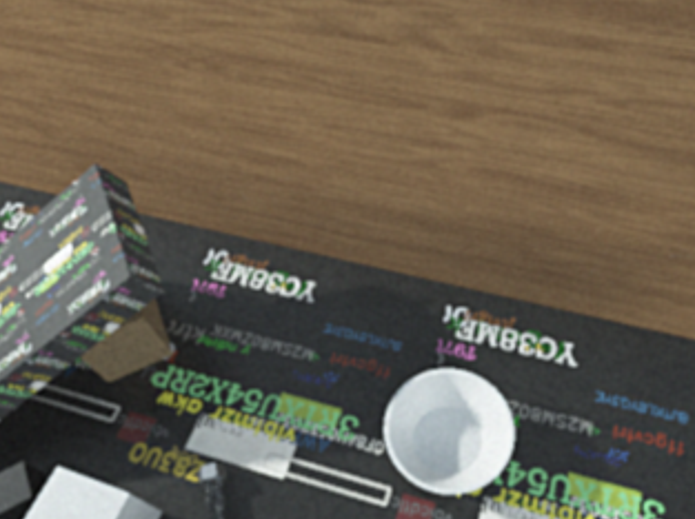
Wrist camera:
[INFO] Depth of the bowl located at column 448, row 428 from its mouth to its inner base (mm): 23
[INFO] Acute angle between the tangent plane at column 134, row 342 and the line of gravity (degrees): 0
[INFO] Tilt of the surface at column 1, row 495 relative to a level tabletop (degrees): 1
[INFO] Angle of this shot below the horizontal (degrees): 54
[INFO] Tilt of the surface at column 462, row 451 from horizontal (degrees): 1
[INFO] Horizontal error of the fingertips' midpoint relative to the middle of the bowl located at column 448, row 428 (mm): 108
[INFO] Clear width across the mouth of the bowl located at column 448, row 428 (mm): 78
